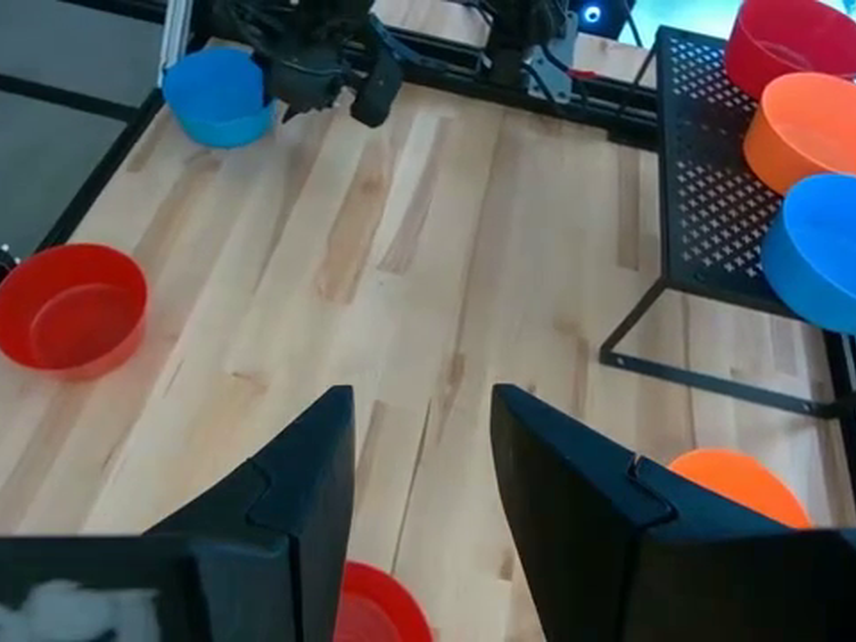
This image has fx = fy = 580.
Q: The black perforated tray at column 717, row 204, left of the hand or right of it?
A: right
